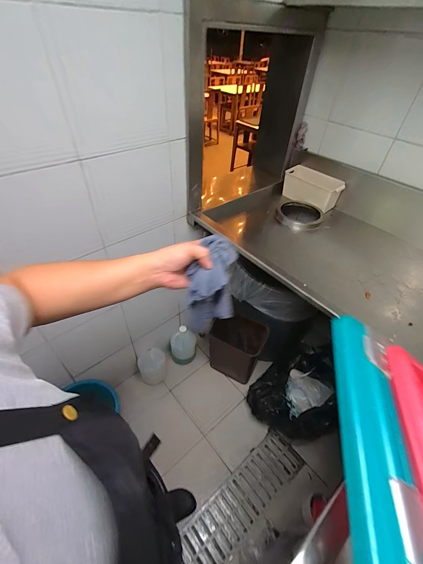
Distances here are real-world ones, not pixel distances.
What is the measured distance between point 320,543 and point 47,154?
116.0 centimetres

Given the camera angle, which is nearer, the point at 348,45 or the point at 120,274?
the point at 120,274

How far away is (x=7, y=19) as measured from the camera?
0.521 m

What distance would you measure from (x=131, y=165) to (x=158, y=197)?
0.542 feet

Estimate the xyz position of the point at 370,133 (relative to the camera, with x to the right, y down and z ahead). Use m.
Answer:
(0.711, -0.663, 1.175)

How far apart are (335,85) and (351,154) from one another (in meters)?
0.307

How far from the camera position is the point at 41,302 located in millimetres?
406

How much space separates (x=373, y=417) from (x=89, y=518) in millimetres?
377

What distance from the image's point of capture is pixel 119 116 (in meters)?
1.046

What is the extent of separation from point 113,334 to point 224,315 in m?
0.783

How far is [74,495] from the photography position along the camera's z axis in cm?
22.1

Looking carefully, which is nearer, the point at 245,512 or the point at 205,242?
the point at 205,242

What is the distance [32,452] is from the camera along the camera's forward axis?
0.687ft

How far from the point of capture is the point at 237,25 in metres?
0.831

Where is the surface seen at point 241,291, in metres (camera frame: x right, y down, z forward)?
(0.142, 0.047, 1.262)

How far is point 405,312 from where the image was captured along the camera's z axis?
0.856 m

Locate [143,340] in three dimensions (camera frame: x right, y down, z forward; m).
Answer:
(-0.370, 0.320, 1.439)

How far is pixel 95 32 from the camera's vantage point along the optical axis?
67.7 cm

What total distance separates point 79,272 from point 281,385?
4.388 feet

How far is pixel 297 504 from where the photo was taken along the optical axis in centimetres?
118.3

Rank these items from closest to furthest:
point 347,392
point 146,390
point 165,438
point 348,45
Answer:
point 347,392 → point 348,45 → point 165,438 → point 146,390

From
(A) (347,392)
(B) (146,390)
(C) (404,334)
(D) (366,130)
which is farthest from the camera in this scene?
(B) (146,390)

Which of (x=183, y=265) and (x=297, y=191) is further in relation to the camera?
(x=297, y=191)
